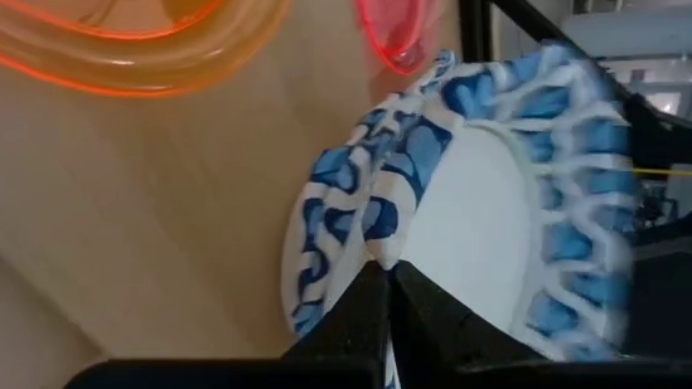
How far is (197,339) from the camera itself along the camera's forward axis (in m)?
0.16

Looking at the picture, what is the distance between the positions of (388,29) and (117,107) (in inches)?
10.75

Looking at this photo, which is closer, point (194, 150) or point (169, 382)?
point (169, 382)

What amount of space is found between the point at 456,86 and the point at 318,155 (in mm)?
93

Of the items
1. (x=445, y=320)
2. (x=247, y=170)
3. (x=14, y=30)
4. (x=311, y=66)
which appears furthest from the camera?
(x=311, y=66)

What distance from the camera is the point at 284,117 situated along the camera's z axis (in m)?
0.19

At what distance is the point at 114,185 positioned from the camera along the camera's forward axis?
129mm

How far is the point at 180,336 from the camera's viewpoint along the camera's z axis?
157 mm

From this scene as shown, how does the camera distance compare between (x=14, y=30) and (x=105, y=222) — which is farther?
(x=105, y=222)

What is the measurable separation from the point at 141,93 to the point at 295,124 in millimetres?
79

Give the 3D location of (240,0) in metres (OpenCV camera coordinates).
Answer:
(-0.038, -0.070, 0.151)

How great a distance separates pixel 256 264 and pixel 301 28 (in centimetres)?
11.1

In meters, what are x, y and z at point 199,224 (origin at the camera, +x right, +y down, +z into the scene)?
(-0.056, 0.012, 0.158)

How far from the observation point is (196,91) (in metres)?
0.15

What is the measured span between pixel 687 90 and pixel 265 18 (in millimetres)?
4975

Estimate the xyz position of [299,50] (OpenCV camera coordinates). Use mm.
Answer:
(-22, -67, 193)

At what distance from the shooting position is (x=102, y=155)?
0.408 ft

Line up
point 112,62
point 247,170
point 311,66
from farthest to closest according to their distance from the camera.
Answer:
point 311,66
point 247,170
point 112,62

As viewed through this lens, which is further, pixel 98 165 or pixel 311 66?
pixel 311 66

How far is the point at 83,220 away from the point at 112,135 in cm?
2.7

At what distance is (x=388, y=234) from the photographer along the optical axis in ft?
0.34

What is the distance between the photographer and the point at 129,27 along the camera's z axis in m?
0.12

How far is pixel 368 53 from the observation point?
0.33 meters
